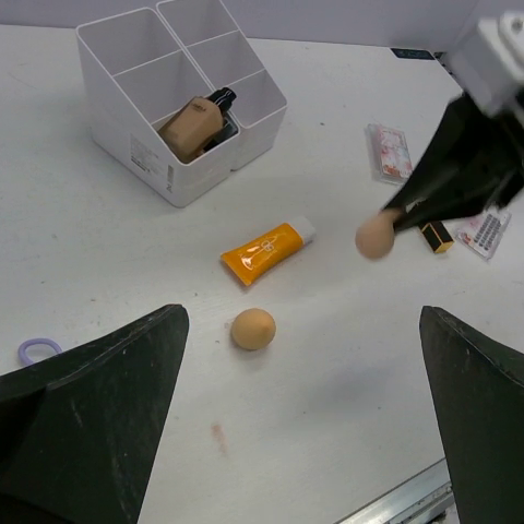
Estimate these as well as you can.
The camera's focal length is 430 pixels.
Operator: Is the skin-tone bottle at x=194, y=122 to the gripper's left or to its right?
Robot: That's left.
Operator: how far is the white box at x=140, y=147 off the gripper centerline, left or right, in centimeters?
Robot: It's 18.3cm to the left.
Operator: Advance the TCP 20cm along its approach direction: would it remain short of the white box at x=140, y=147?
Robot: Yes.
